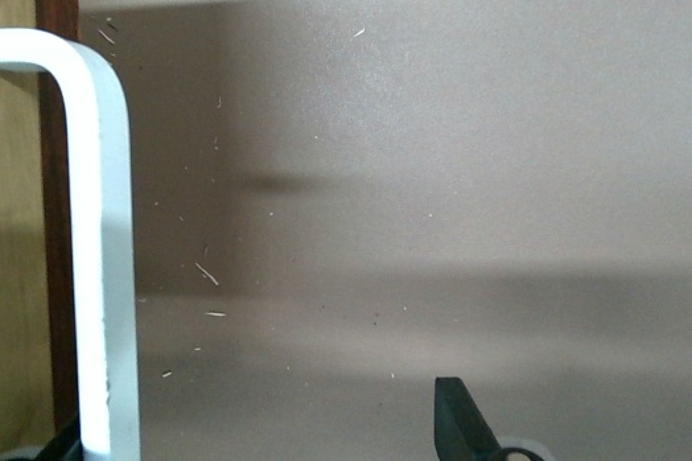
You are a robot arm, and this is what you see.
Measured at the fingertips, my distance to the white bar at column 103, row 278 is 82 mm.
